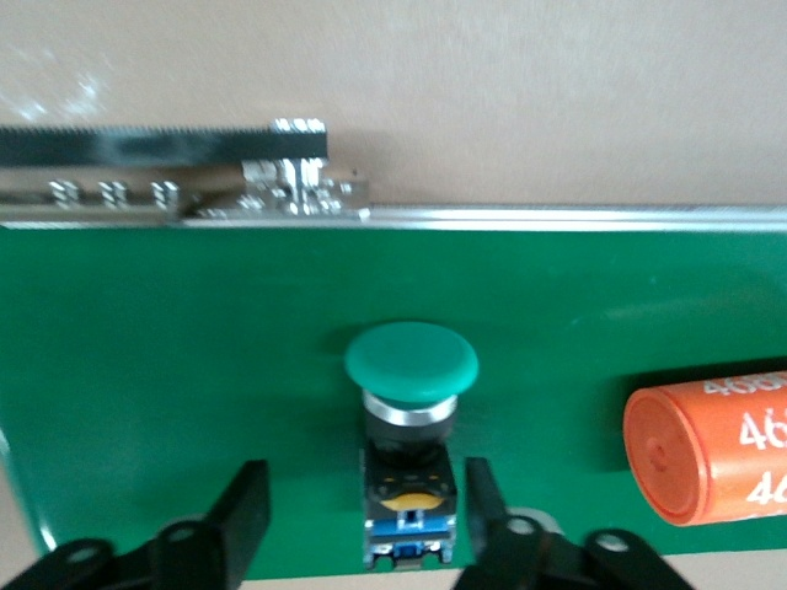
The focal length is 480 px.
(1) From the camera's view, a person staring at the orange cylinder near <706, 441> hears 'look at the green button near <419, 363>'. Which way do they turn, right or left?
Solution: left
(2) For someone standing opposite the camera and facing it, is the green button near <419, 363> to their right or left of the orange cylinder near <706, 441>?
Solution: right
